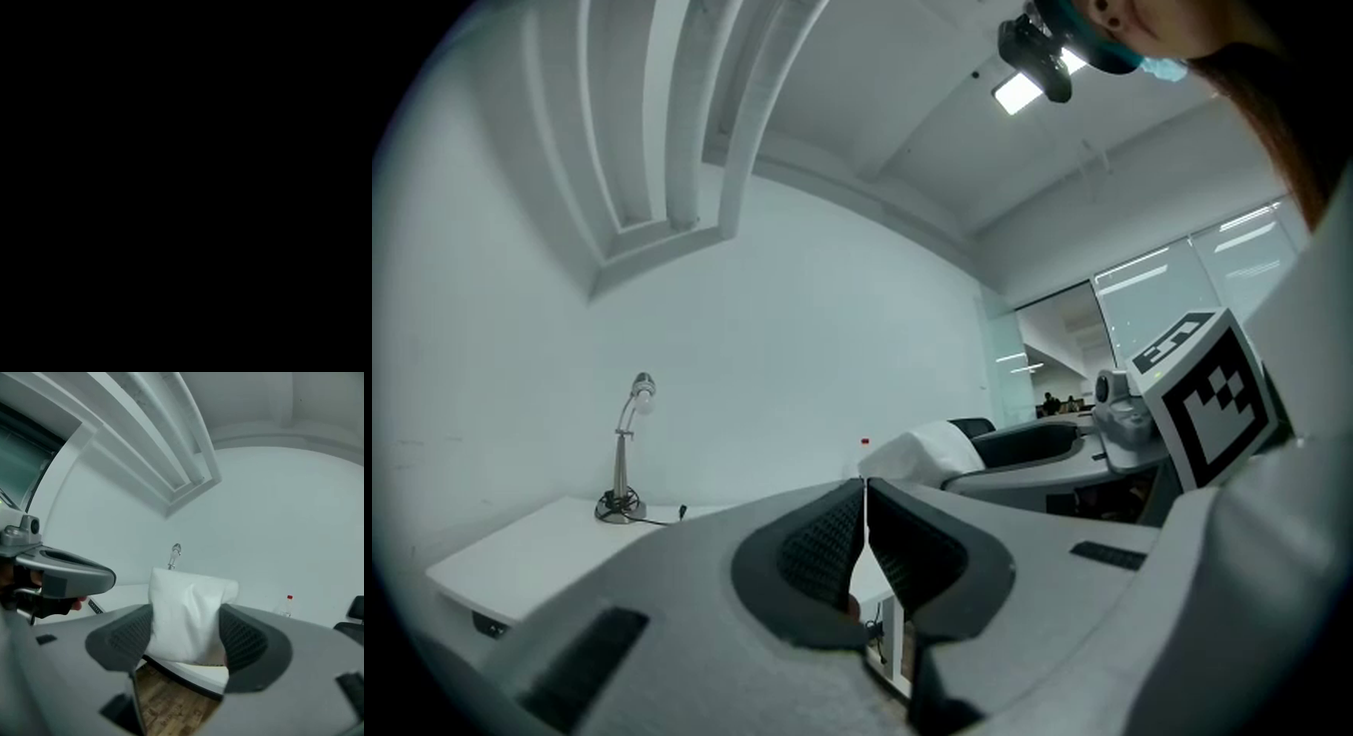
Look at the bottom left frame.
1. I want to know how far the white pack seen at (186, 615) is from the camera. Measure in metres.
0.105 m
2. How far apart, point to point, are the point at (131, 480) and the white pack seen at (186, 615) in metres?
1.037 m
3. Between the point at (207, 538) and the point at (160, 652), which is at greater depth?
the point at (207, 538)
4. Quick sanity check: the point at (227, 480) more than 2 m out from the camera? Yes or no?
no
